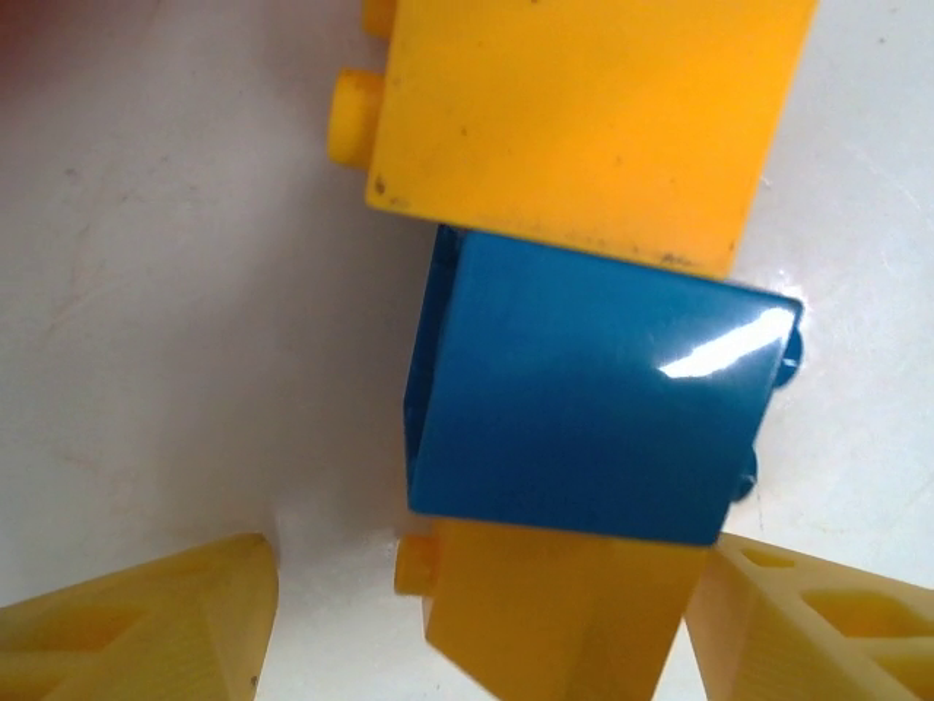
how far is the blue lego @ [588, 393] away from the gripper tips
Roughly 4.5 cm.
To get my fingers lined up with the orange-yellow lego @ [546, 614], which way and how far do I move sideways?
0.9 cm to the right.
lateral/vertical alignment correction for the yellow lego @ [604, 127]
1.2 cm to the right / 6.7 cm up.
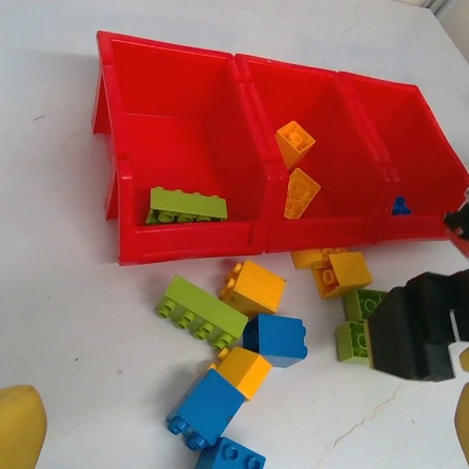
how far is the blue brick @ [203, 414] away from the gripper tips
Roughly 18.6 cm.
To get my fingers lined up with the lime green lego @ [212, 321], which way and how far do I move sideways?
2.4 cm to the left.
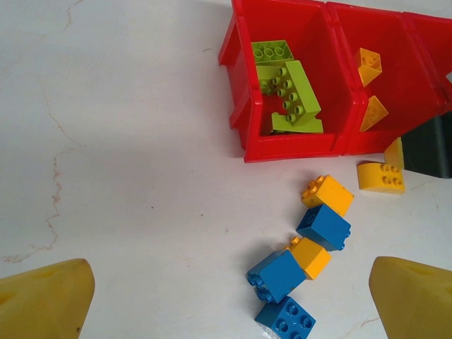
how far is the blue plastic brick @ [278, 273] away from the gripper tips
Roughly 17.7 cm.
To get my fingers lined up with the small blue brick @ [284, 319], which way and how far do I move sideways?
4.8 cm to the right.
